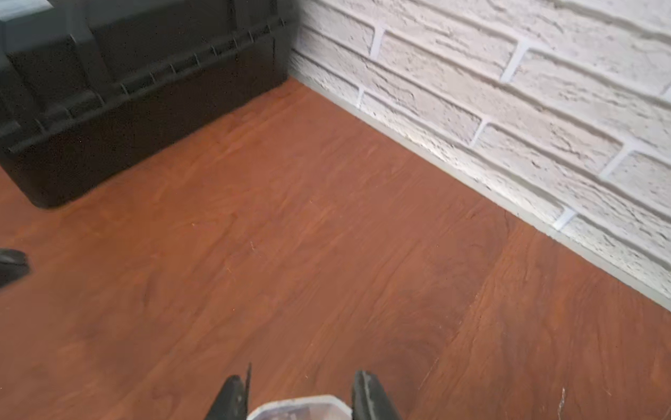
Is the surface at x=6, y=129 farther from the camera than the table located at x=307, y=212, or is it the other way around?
The table located at x=307, y=212, it's more distant.
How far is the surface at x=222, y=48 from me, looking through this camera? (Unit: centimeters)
42.5 cm or so.
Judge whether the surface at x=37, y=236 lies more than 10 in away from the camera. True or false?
True.
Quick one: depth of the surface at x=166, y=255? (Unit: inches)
The depth is 14.4 in.
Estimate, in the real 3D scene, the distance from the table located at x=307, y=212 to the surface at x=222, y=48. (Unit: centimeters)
Straight line: 21.6 cm.
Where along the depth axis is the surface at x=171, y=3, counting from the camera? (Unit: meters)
Somewhere near 0.353 m.
